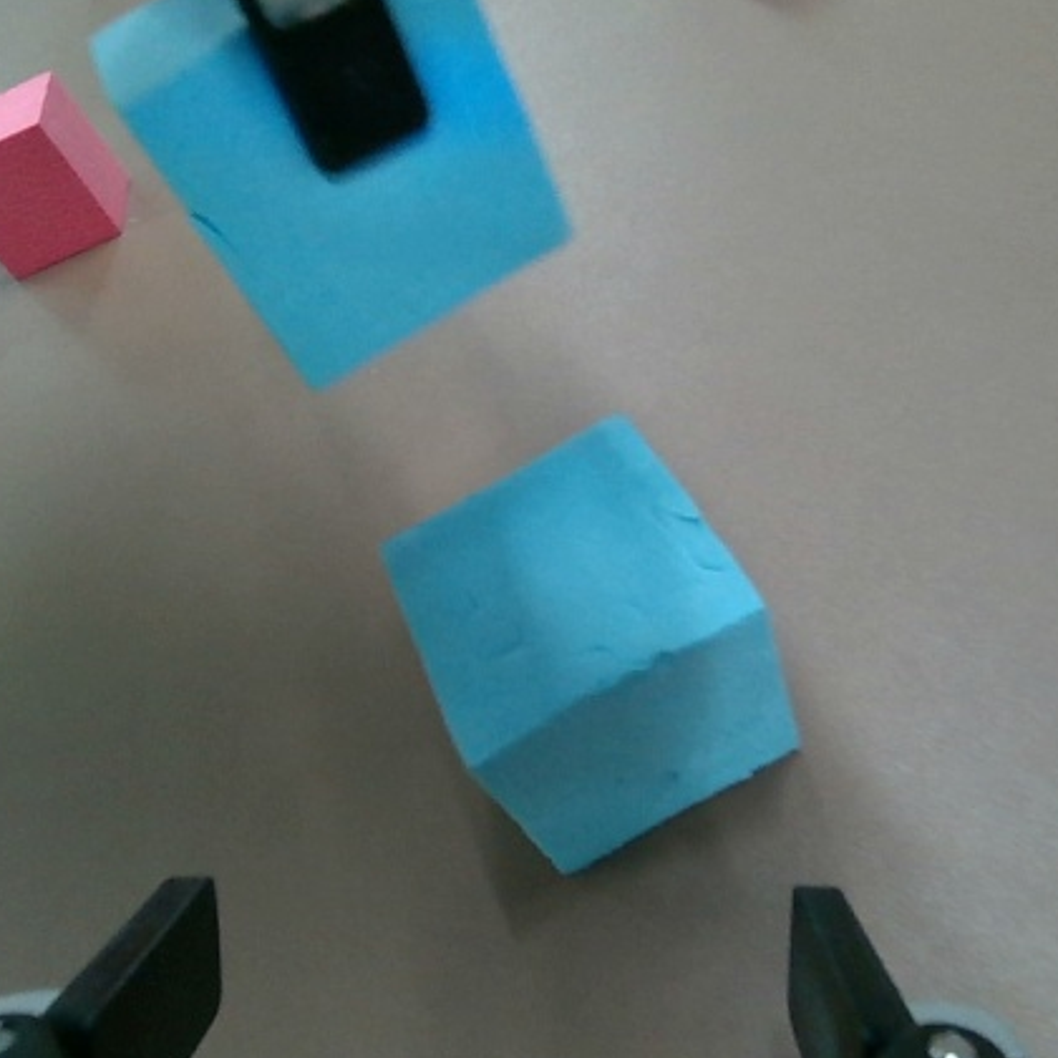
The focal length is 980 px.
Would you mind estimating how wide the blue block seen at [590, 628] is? Somewhere near 0.061 metres.
